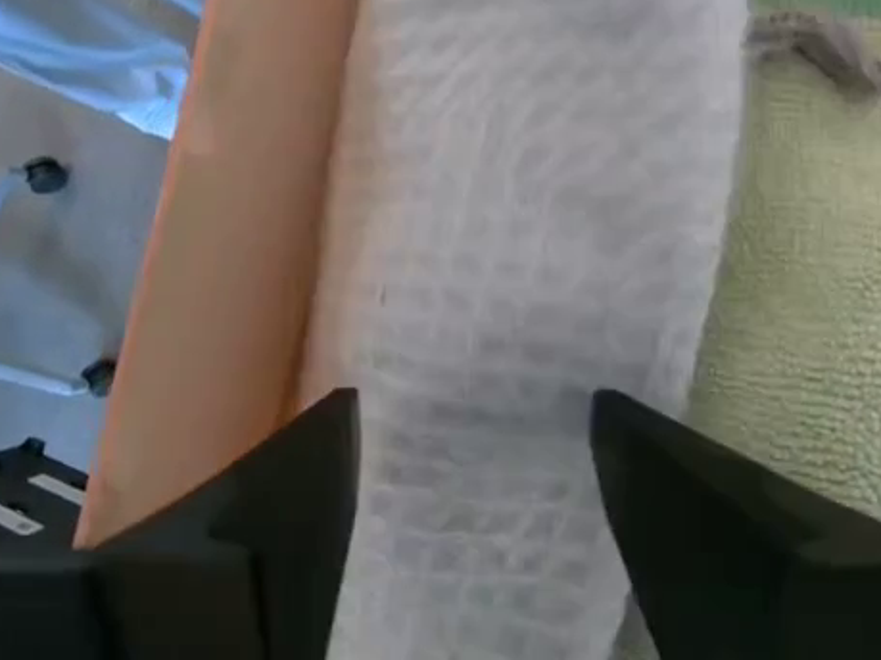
Operator: Compute the x-y correction (tool frame, no approach) needed to point the gripper at the green towel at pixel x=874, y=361.
A) 5.8 cm to the right; 1.5 cm up
B) 5.8 cm to the left; 1.5 cm up
Robot: A
